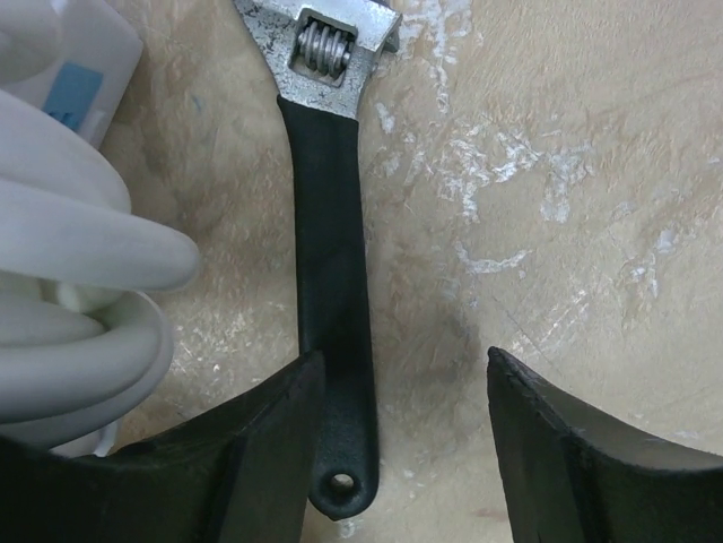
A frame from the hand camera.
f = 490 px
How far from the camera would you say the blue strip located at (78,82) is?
11.7 centimeters
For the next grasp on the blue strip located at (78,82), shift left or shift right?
left
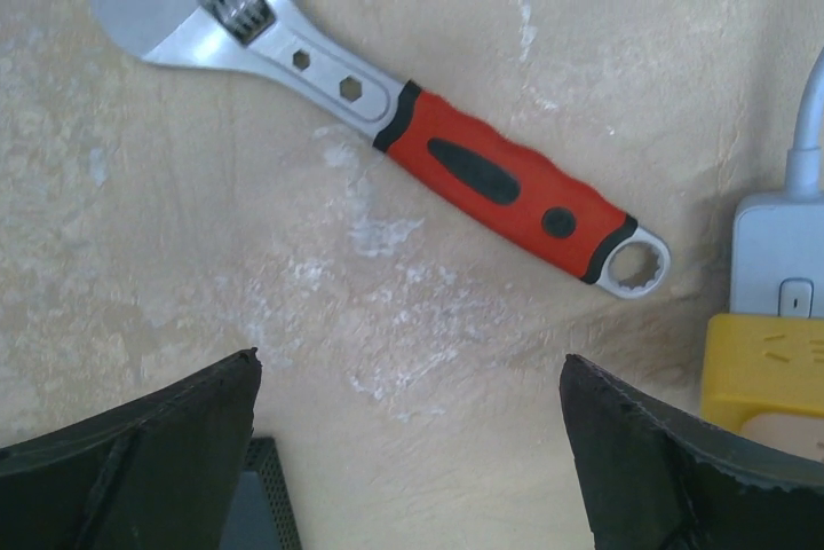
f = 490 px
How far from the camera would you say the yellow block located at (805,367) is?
16.3 centimeters
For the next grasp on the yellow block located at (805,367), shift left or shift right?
right
